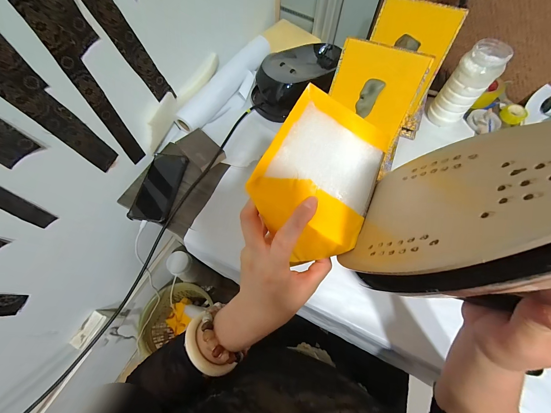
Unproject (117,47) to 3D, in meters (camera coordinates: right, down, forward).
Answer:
(-0.269, -0.271, 0.404)

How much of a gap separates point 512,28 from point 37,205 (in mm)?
1045

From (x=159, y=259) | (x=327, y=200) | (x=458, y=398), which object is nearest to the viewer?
(x=327, y=200)

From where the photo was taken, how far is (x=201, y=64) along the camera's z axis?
23.48 inches

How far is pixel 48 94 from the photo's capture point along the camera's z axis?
0.35 metres

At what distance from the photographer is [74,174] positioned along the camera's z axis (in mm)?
429

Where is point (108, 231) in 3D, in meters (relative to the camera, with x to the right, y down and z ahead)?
(-0.377, 0.056, 0.535)

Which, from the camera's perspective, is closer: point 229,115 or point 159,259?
point 229,115

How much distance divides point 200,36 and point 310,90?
1.534ft

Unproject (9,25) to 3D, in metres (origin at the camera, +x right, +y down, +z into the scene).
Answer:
(-0.319, -0.217, 0.284)

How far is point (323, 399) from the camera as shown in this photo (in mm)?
270

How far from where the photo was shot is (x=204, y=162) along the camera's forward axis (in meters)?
0.52

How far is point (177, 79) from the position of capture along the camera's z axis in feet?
1.79

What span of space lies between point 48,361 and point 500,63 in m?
1.16

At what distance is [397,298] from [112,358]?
2.789 ft

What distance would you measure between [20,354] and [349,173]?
29.10 inches

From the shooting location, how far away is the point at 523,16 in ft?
1.73

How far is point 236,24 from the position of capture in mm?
650

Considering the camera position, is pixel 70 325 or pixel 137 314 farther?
pixel 137 314

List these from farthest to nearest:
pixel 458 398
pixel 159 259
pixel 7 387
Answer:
pixel 159 259
pixel 7 387
pixel 458 398

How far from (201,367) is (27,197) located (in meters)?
0.38

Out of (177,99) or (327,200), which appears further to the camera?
(177,99)

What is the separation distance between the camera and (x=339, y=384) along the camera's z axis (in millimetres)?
315
